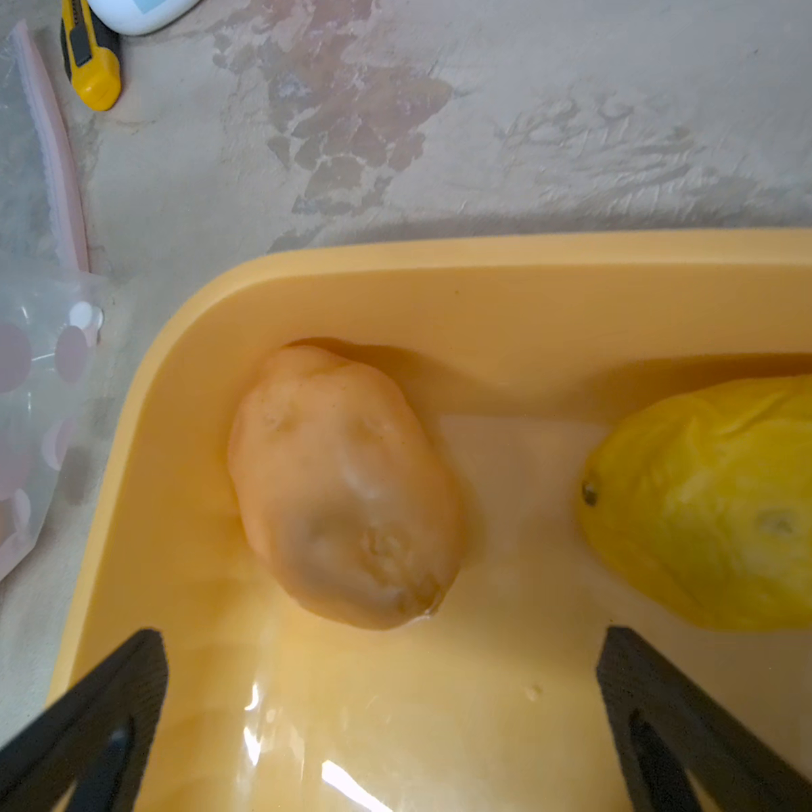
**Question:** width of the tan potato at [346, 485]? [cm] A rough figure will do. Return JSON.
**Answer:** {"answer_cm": 6}

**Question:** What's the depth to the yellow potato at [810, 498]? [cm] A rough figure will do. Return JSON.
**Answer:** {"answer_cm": 10}

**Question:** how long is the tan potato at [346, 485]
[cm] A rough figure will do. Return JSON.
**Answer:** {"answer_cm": 9}

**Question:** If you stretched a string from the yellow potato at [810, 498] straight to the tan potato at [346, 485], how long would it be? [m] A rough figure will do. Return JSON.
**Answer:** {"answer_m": 0.11}

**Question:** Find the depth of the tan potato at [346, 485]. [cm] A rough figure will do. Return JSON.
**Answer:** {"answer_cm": 13}

